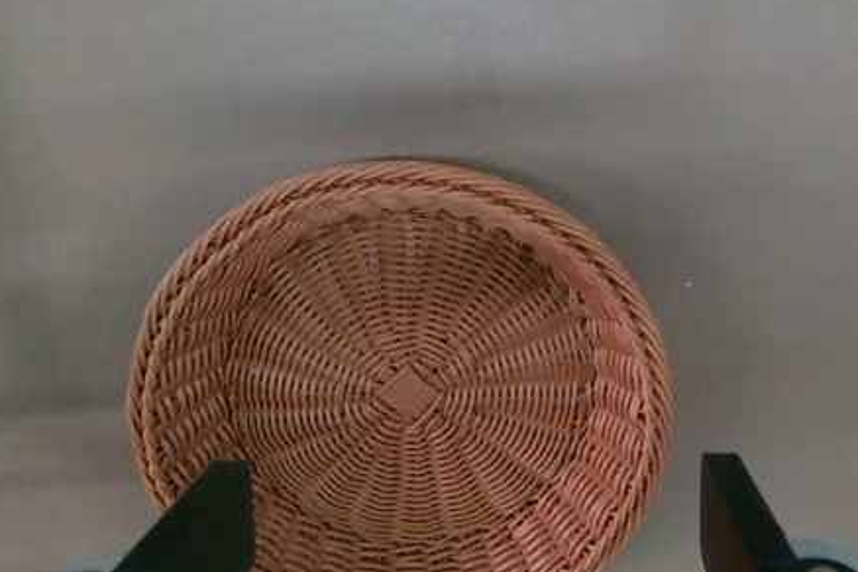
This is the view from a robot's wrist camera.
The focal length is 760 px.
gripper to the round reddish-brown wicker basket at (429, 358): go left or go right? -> Left.
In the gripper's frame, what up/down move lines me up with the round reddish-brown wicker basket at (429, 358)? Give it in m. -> Down: 0.097 m.
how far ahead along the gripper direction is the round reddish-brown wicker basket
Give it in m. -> About 0.280 m.
